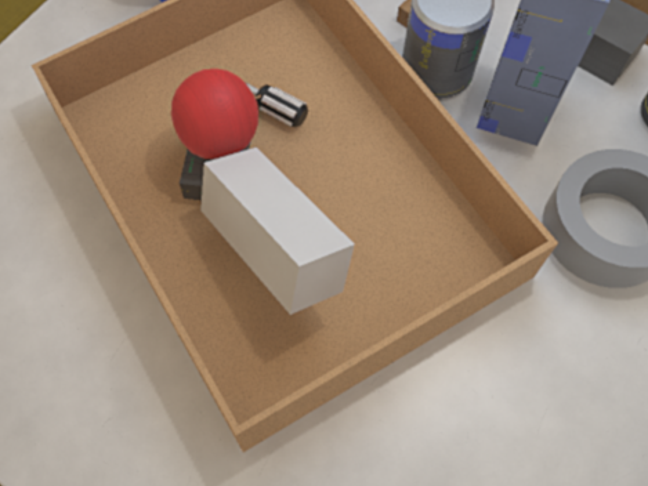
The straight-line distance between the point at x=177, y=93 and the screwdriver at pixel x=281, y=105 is 4.7 inches.
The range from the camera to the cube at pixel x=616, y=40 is 30.4 inches.
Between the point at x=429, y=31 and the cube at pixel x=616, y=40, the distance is 7.6 inches.
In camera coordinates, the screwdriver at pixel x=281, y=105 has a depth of 30.1 inches.
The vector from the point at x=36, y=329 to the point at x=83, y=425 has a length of 3.9 inches.
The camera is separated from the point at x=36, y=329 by 27.4 inches.
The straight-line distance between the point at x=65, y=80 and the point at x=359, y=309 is 14.4 inches.
